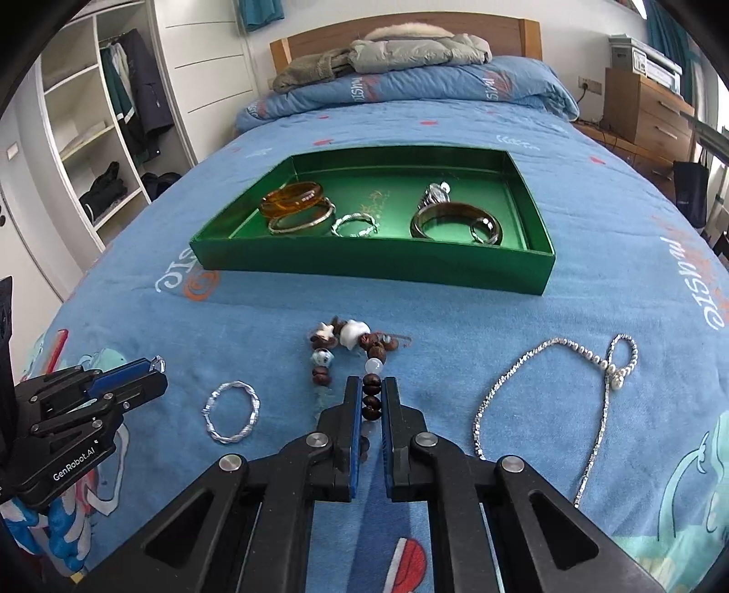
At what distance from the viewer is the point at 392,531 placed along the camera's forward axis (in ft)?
0.310

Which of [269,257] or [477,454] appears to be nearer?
[477,454]

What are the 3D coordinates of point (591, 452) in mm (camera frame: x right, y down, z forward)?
(112, 71, 96)

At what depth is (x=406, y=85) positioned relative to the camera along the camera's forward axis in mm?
849

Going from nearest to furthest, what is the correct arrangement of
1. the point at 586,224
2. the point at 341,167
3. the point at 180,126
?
the point at 586,224, the point at 341,167, the point at 180,126

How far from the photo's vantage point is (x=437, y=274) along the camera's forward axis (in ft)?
0.588

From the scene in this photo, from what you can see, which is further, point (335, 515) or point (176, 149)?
point (176, 149)

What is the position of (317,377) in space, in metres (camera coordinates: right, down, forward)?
(-0.028, 0.035, 0.144)

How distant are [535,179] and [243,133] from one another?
1.281 meters

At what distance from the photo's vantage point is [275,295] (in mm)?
200

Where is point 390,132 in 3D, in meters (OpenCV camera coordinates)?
(0.040, -0.367, 0.492)

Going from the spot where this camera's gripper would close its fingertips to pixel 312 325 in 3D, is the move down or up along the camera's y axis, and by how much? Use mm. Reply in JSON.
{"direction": "up", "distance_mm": 28}

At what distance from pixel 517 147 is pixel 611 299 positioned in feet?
1.271

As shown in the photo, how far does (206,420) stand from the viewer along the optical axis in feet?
0.467

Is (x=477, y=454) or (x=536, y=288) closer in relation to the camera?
(x=477, y=454)

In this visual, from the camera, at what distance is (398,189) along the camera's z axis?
288mm

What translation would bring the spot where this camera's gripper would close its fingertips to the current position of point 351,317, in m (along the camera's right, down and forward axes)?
(-0.013, -0.033, 0.046)

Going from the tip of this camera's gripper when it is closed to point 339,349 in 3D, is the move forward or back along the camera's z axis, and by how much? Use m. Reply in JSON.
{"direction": "forward", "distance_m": 0.031}

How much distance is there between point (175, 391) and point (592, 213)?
428mm

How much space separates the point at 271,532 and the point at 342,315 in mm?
144

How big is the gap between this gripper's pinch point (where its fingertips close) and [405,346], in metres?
0.036

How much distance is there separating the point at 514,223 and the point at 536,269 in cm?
9.4

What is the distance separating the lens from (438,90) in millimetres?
834

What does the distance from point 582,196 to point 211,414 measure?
432mm

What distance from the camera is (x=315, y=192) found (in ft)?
0.889

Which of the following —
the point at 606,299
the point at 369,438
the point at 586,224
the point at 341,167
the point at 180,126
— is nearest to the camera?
the point at 369,438

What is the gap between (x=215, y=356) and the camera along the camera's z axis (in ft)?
0.568
